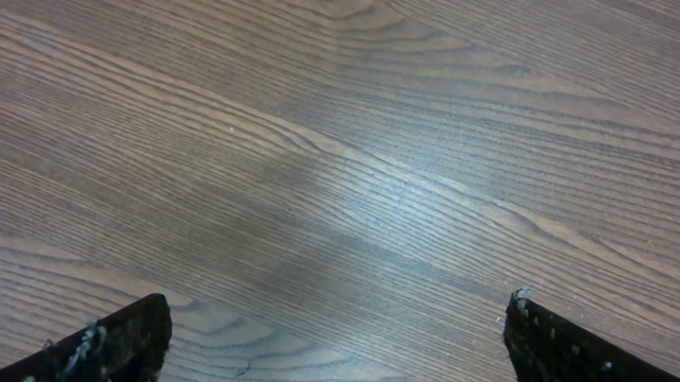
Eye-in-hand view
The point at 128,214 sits 0.274 m from the camera.
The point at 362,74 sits 0.291 m from the camera.
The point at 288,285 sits 0.277 m from the camera.
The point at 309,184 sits 0.283 m from the camera.
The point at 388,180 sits 0.286 m from the camera.
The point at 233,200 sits 0.279 m from the camera.
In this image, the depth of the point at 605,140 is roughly 0.299 m.
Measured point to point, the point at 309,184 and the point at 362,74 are 0.103 m apart.
